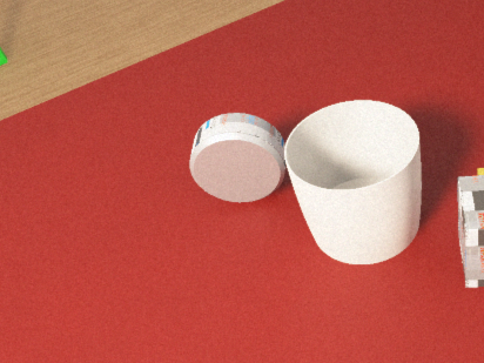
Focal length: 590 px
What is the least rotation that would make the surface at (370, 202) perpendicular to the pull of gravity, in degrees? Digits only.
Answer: 89
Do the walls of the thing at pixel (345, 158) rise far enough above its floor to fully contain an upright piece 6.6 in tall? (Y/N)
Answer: N.
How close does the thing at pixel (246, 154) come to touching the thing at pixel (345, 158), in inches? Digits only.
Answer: 1.1
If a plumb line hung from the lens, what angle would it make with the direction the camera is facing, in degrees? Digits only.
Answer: 49
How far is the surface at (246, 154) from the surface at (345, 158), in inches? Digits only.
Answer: 3.5
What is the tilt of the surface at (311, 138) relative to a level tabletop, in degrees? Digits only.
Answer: 89
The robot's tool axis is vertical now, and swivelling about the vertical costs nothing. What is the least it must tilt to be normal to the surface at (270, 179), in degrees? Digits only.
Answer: 90
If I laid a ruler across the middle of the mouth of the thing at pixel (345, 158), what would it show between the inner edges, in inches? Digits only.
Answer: 3.9
